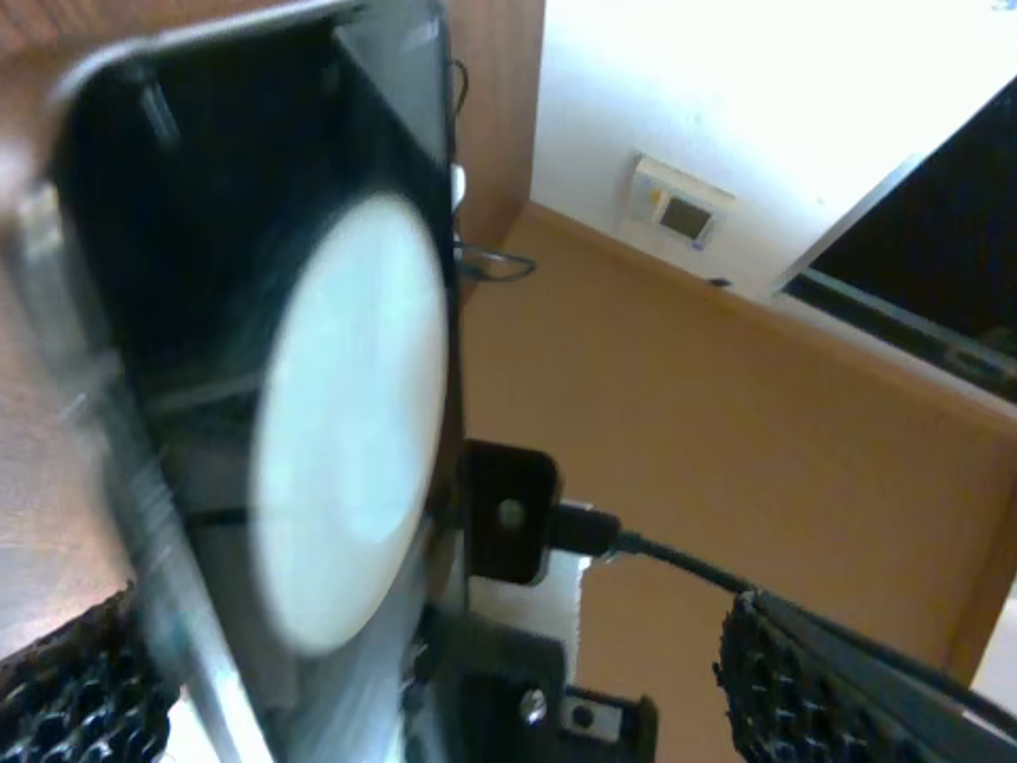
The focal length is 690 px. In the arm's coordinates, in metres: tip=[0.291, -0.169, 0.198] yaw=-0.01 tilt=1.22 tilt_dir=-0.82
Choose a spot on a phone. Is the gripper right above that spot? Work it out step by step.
Phone: at (206, 160)
Where the gripper would land: (373, 577)
Offset right in the picture ≈ 0.018 m (measured parallel to the ground, though from here the point appears left of the landing spot)
Offset up in the picture ≈ 0.059 m
Picture right, in the arm's axes = (cos(yaw), sin(yaw)) = (cos(-0.01), sin(-0.01)) = (1.000, -0.010)
Picture up, in the arm's axes = (-sin(yaw), cos(yaw)) = (0.010, 1.000)
Move = offset right * picture right + offset up * picture up = 0.018 * (1.000, -0.010) + 0.059 * (0.010, 1.000) = (0.019, 0.059) m
Target = tip + move = (0.291, -0.169) + (0.019, 0.059) = (0.310, -0.110) m
Distance to move = sqrt(0.019^2 + 0.059^2) = 0.062 m
Lined up (within 0.02 m)? 0.062 >= 0.02, so no
